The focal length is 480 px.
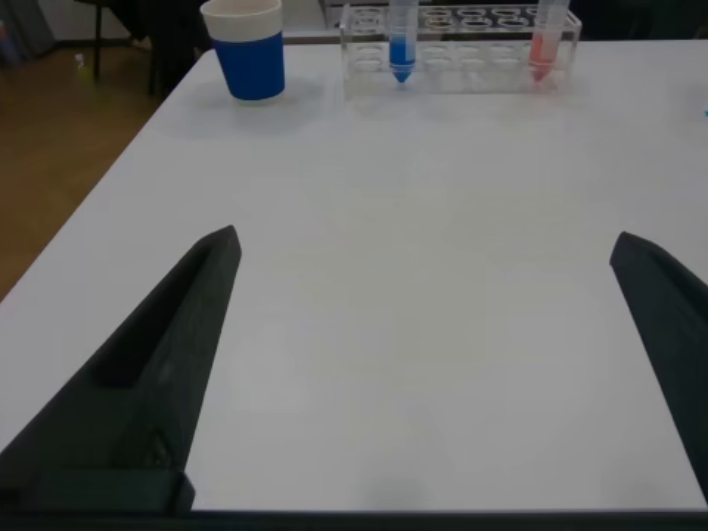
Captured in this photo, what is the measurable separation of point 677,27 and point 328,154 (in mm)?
1003

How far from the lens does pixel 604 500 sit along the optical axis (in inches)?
7.97

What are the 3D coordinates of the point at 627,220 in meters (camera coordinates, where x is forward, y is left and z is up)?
(0.339, -0.203, 0.033)

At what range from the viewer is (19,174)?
1827 mm

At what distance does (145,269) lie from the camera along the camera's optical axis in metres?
0.33

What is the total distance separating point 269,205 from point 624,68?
1.491 ft

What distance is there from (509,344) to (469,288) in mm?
47

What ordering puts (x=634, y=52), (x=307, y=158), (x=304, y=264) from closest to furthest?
(x=304, y=264)
(x=307, y=158)
(x=634, y=52)

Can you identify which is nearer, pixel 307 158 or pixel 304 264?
pixel 304 264

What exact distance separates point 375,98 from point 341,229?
0.721ft

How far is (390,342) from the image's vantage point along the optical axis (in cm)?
27.3

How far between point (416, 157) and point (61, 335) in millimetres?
295

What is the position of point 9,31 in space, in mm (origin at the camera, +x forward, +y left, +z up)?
(2657, 1849, 1259)

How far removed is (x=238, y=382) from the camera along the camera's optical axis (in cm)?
26.1

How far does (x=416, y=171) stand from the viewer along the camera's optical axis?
0.40m

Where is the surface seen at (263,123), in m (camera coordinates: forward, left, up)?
(0.477, 0.089, 0.141)

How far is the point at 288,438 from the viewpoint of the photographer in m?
0.23

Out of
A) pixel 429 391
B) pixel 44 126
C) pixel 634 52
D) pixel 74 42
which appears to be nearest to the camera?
pixel 429 391

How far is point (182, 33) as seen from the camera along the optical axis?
7.098ft

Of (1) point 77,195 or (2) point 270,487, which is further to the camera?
(1) point 77,195

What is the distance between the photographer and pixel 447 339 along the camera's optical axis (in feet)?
0.89

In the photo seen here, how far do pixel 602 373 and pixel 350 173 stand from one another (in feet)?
0.81

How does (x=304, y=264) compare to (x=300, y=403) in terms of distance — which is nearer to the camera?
(x=300, y=403)
